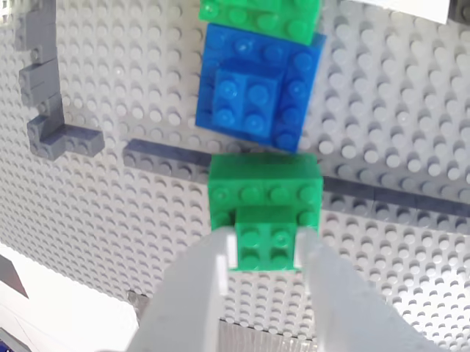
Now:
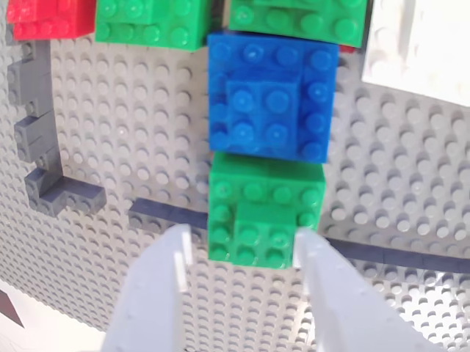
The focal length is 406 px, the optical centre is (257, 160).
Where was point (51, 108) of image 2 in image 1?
[55, 56]
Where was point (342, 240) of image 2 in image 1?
[331, 177]
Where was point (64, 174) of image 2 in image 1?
[65, 121]
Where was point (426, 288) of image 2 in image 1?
[423, 236]
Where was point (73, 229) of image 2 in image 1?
[73, 179]
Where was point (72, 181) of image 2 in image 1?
[72, 128]
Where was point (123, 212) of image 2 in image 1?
[120, 155]
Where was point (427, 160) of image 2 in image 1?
[411, 90]
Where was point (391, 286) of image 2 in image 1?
[386, 231]
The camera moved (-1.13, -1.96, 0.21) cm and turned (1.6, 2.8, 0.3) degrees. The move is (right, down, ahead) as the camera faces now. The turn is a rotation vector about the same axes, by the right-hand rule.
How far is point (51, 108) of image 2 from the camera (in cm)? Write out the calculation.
In image 1: (55, 56)
Lens distortion: too large to triangulate
Depth ≈ 14.5 cm
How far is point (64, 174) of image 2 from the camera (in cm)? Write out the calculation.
In image 1: (65, 121)
Lens distortion: too large to triangulate
Depth ≈ 16.2 cm
